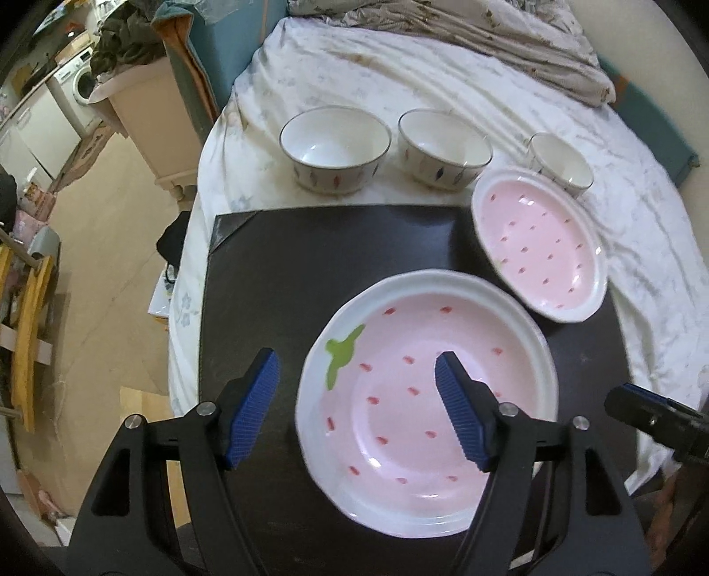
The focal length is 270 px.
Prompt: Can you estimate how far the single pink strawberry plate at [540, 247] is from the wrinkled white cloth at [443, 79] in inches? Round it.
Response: Roughly 15 inches in a straight line.

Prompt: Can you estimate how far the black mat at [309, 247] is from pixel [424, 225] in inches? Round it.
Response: Roughly 4 inches in a straight line.

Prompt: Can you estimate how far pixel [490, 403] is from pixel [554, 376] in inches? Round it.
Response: Roughly 6 inches in a straight line.

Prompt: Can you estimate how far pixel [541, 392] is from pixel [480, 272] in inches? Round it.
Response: Roughly 5 inches in a straight line.

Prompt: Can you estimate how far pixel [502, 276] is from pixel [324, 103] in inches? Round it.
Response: Roughly 13 inches in a straight line.

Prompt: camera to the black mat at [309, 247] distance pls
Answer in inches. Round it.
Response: Somewhere near 10 inches.

